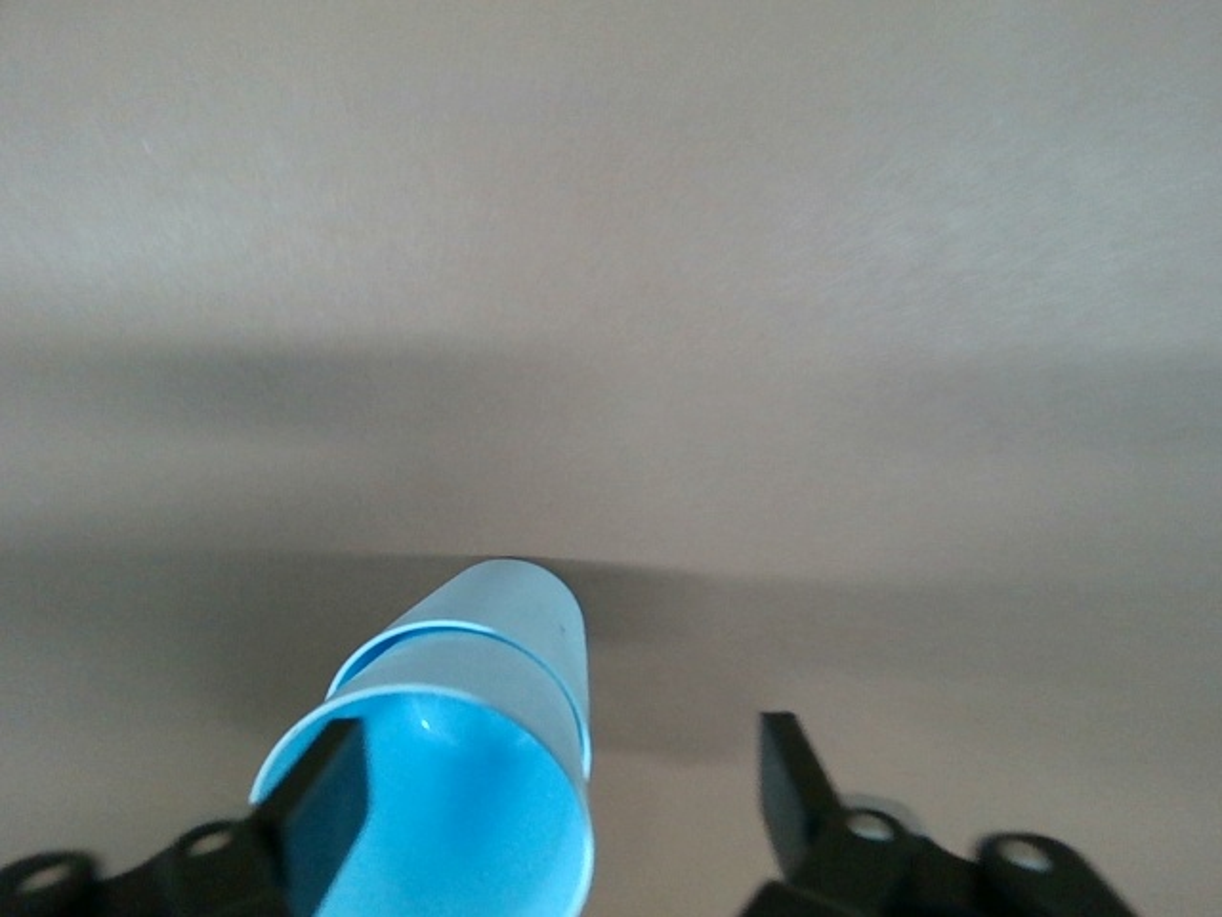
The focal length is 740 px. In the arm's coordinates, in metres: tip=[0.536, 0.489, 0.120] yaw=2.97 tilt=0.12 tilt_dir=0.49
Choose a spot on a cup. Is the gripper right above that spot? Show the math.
Cup: pixel (487, 669)
Where the gripper would land: (567, 730)
Error right in the image ≈ -0.018 m
Error up in the image ≈ 0.011 m
Image right, in the arm's axes = (cos(yaw), sin(yaw)) = (cos(2.97), sin(2.97)) = (-0.985, 0.171)
Image up, in the arm's axes = (-sin(yaw), cos(yaw)) = (-0.171, -0.985)
Move = error right × image right + error up × image up = -0.018 × (-0.985, 0.171) + 0.011 × (-0.171, -0.985) = (0.016, -0.014) m
Target = tip + move = (0.536, 0.489) + (0.016, -0.014) = (0.552, 0.475) m
Length of the move = √(0.016² + (-0.014)²) = 0.021 m
Lined up (within 0.02 m)? 0.021 ≥ 0.02, so no
